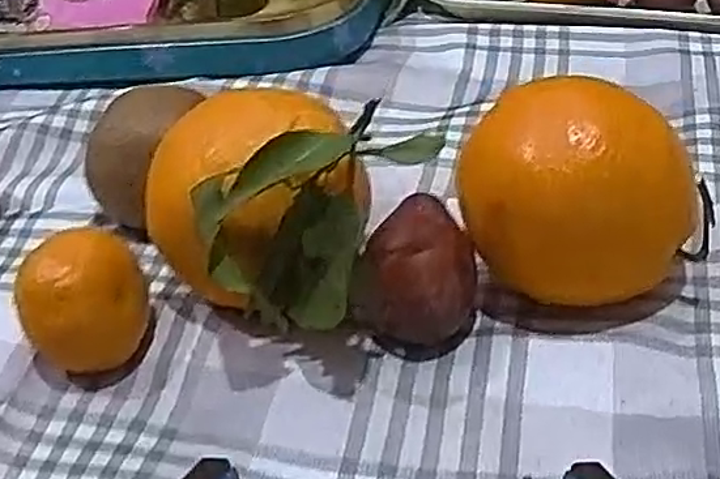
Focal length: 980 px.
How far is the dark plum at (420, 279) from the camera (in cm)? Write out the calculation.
Real size: about 4.4 cm
Endpoints: (396, 350), (446, 209)
Apparent size = sqrt((446 - 396)^2 + (350 - 209)^2) = 150 px
Depth = focal length * real size / apparent size = 980 * 4.4 / 150 = 28.7 cm
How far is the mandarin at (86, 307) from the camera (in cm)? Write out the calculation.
Real size: about 4.8 cm
Endpoints: (61, 232), (110, 379)
Apparent size = sqrt((110 - 61)^2 + (379 - 232)^2) = 155 px
Depth = focal length * real size / apparent size = 980 * 4.8 / 155 = 30.3 cm
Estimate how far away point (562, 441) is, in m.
0.26
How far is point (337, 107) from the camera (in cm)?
41.1
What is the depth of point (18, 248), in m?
0.36
